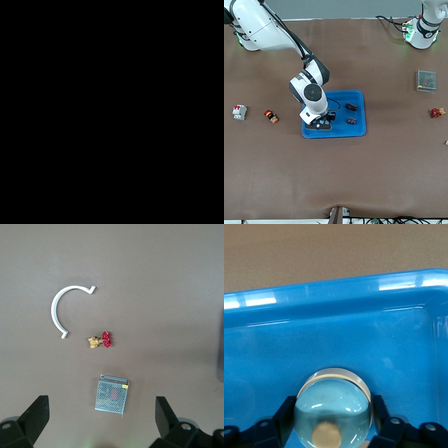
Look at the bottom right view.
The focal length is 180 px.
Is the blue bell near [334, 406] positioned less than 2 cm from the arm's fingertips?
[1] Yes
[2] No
2

